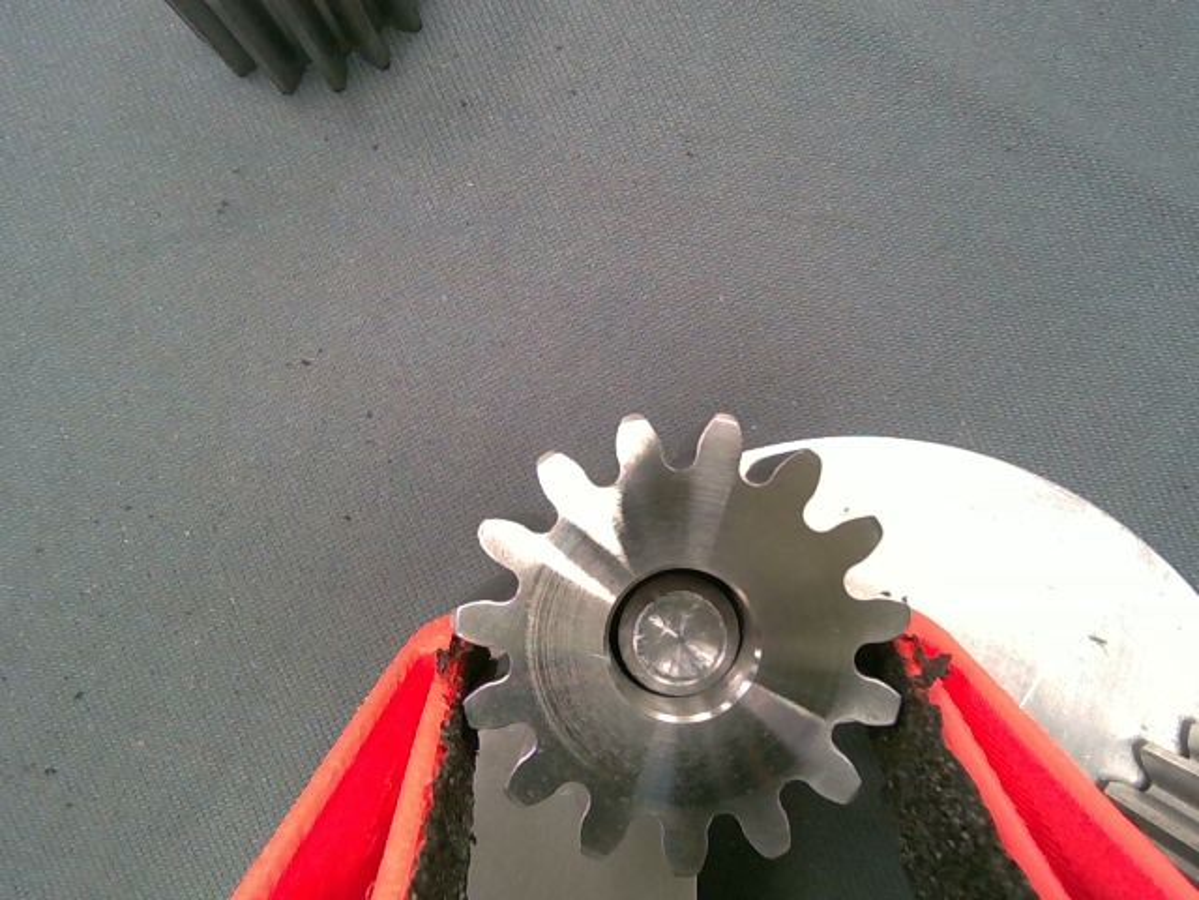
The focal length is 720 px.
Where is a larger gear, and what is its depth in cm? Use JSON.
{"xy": [682, 647], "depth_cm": 7.7}
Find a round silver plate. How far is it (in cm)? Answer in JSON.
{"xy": [1050, 563], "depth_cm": 11.0}
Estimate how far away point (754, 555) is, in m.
0.078
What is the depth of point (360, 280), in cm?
11.7
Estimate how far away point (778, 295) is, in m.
0.118
